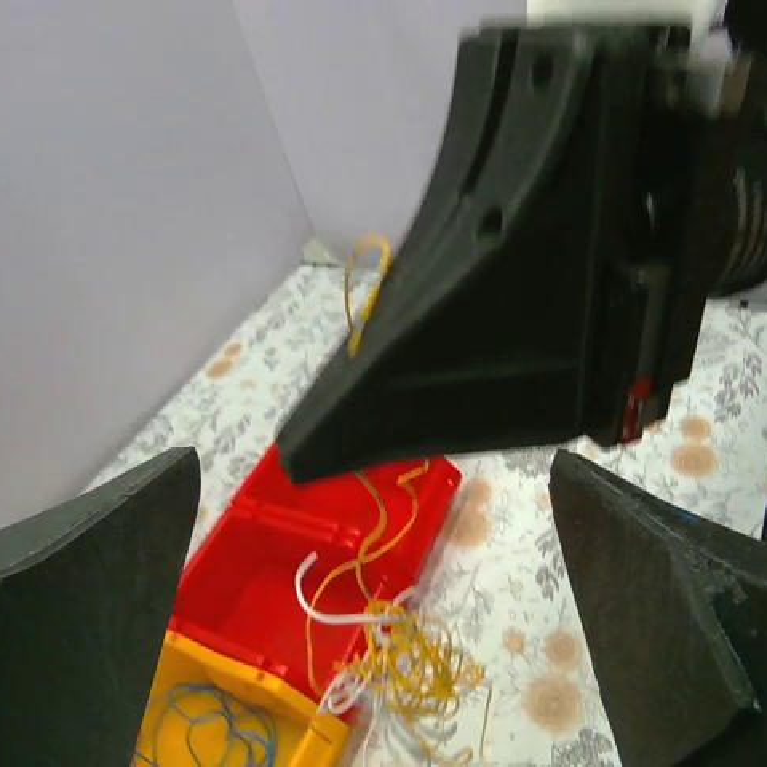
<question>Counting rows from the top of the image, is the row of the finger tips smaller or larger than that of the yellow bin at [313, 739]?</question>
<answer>smaller</answer>
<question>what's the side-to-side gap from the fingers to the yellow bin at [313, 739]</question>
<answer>left 46 millimeters</answer>
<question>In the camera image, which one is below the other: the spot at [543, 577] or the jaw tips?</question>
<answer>the spot at [543, 577]</answer>
